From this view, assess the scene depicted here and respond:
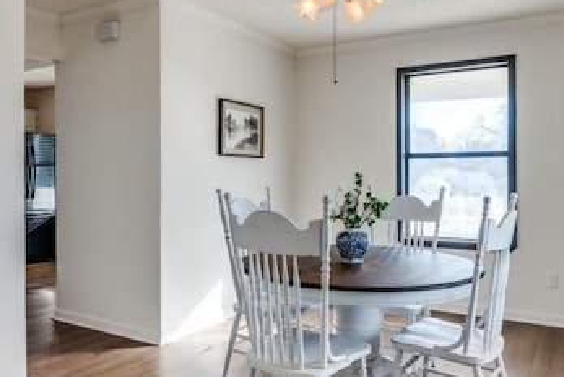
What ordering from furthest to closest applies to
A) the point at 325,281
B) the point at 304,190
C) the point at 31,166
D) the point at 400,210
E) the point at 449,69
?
the point at 31,166 → the point at 304,190 → the point at 449,69 → the point at 400,210 → the point at 325,281

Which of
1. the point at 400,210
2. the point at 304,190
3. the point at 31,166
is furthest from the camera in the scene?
the point at 31,166

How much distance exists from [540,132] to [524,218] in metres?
0.69

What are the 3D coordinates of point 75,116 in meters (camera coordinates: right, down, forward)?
(-1.57, -0.56, 3.99)

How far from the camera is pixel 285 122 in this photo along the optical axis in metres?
4.93

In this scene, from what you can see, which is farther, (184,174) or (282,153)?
(282,153)

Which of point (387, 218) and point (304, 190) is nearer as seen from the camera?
point (387, 218)

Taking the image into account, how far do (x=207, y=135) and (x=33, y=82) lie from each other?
4290 mm

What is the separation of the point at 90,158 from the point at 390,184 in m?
2.50

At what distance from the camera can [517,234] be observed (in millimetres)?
3986

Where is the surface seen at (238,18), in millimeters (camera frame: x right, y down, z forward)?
(-347, -1372, 4093)

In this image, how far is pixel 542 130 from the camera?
12.7 feet

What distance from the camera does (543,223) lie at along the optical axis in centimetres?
388

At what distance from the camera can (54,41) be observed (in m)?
4.01

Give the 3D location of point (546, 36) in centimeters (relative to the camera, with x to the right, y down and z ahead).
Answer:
(208, -119, 384)

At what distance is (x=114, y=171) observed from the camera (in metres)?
3.80

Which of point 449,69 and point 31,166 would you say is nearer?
point 449,69

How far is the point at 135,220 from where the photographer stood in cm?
369

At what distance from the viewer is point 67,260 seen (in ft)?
13.4

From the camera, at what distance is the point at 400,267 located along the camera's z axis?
96.6 inches

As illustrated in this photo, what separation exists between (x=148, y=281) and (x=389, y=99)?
100 inches

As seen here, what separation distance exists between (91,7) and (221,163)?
1505mm

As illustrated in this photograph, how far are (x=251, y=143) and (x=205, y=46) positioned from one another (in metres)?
0.92
